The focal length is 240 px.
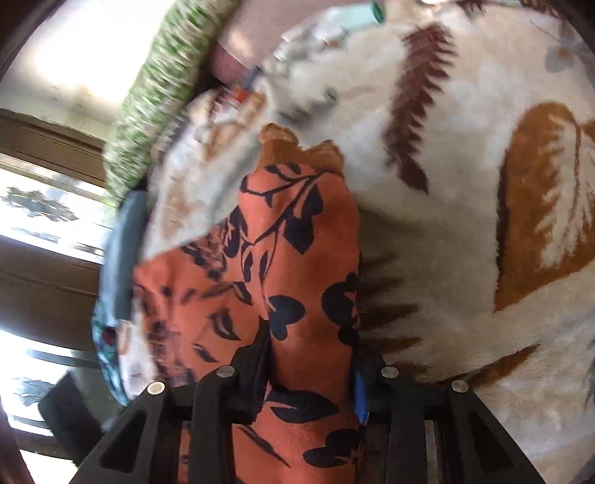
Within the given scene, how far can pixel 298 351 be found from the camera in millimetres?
85

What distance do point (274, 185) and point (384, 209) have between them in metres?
0.08

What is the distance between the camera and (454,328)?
95 millimetres

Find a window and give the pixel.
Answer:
[33,207]

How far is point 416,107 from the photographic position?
0.15m

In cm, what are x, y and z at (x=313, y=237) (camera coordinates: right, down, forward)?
(0.6, -0.2, 9.0)

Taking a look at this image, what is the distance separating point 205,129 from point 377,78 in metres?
0.34

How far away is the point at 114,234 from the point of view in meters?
0.55

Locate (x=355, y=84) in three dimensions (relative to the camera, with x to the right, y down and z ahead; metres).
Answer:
(0.055, -0.159, 0.195)

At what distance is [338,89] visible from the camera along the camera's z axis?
0.21 m

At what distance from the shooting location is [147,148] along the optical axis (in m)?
0.49

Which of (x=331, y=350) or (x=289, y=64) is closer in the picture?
(x=331, y=350)

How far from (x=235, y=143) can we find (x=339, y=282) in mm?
283

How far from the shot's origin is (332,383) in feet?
0.27

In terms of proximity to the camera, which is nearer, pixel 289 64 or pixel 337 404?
pixel 337 404

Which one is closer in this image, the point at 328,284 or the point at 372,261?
the point at 328,284

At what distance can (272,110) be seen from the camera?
0.874 feet

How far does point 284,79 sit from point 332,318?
320mm
